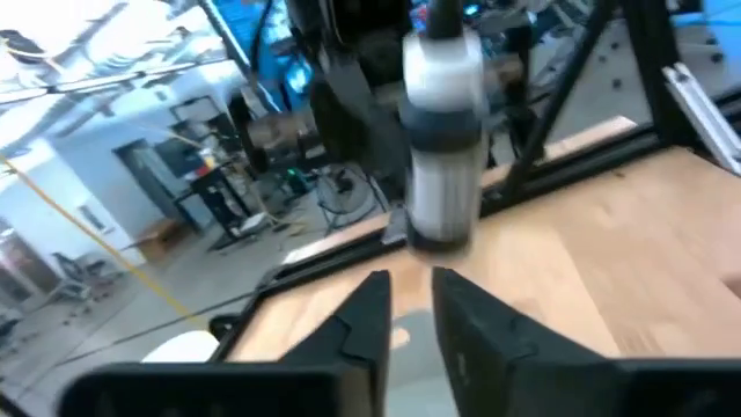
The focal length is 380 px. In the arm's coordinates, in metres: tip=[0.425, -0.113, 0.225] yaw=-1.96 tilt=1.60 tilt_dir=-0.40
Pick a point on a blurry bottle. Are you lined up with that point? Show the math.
Blurry bottle: at (441, 138)
Going straight down, the gripper lands: below the image
Error right in the image ≈ 0.028 m
Error up in the image ≈ 0.039 m
Image right, in the arm's axes = (cos(yaw), sin(yaw)) = (cos(-1.96), sin(-1.96)) = (-0.379, -0.925)
Image up, in the arm's axes = (-sin(yaw), cos(yaw)) = (0.925, -0.379)
Move = error right × image right + error up × image up = 0.028 × (-0.379, -0.925) + 0.039 × (0.925, -0.379) = (0.025, -0.041) m
Goal = tip + move = (0.425, -0.113) + (0.025, -0.041) = (0.450, -0.154) m
Distance to move = √(0.025² + (-0.041)²) = 0.048 m
Lined up (within 0.02 m)? 0.048 ≥ 0.02, so no
